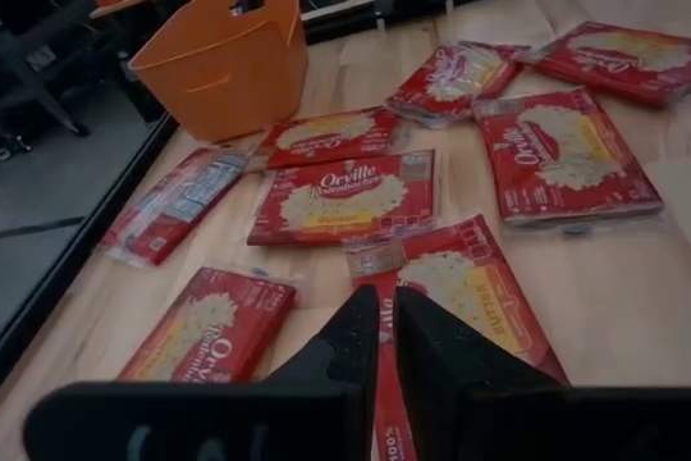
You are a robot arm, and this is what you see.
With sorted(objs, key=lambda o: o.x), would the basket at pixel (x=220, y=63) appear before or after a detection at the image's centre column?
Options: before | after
before
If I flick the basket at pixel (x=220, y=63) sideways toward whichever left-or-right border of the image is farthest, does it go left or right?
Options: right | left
right
